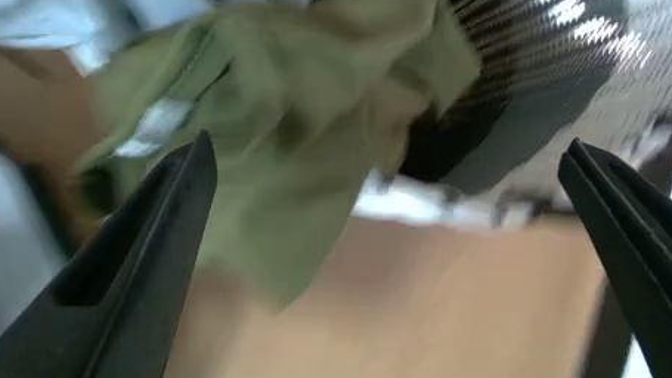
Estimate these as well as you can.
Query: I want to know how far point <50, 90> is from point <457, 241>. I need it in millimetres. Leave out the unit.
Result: 555
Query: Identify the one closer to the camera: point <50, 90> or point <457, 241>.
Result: point <50, 90>
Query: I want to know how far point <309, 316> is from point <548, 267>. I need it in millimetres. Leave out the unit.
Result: 371
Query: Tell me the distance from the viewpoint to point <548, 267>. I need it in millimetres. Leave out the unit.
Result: 722
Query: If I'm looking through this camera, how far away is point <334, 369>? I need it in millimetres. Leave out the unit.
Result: 668
